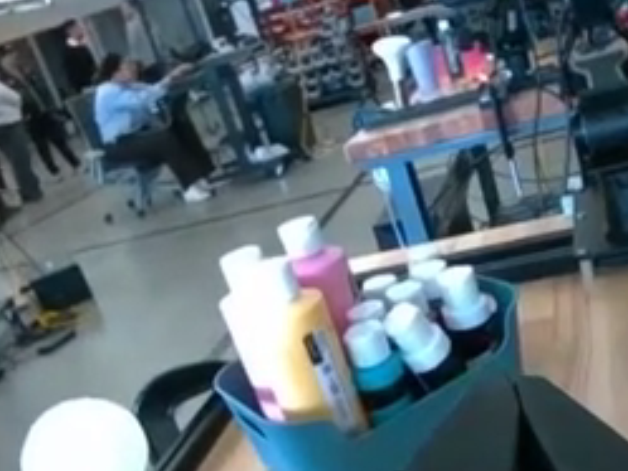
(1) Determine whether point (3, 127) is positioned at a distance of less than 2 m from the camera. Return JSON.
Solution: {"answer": false}
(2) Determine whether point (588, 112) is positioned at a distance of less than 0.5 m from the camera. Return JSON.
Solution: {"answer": false}
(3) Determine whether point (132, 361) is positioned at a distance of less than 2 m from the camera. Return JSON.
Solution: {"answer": false}
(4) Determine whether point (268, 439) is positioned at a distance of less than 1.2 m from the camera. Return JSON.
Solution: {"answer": true}
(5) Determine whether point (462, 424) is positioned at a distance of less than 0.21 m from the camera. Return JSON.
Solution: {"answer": true}
